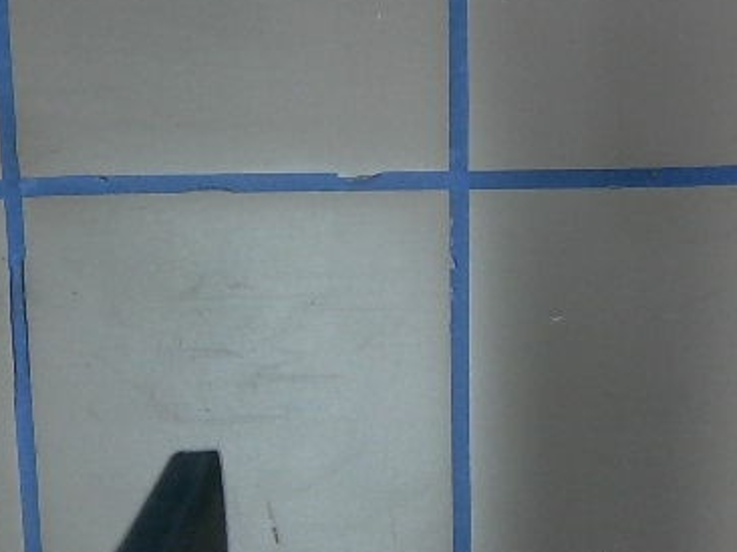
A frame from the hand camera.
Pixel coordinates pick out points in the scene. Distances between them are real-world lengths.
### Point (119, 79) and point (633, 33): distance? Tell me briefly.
Going straight from point (119, 79) to point (633, 33) covers 267 mm.

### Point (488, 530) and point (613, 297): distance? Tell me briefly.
Going straight from point (488, 530) to point (613, 297) covers 143 mm.

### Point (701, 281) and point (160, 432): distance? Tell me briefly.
Going straight from point (701, 281) to point (160, 432) covers 301 mm.

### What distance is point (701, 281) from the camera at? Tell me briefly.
The distance between the lens and point (701, 281) is 475 mm.

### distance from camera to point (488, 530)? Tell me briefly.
The range from the camera to point (488, 530) is 510 mm.

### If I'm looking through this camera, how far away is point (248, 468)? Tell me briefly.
In camera coordinates, point (248, 468) has a depth of 523 mm.

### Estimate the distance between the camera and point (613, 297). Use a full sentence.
The distance between the camera and point (613, 297) comes out to 483 mm.

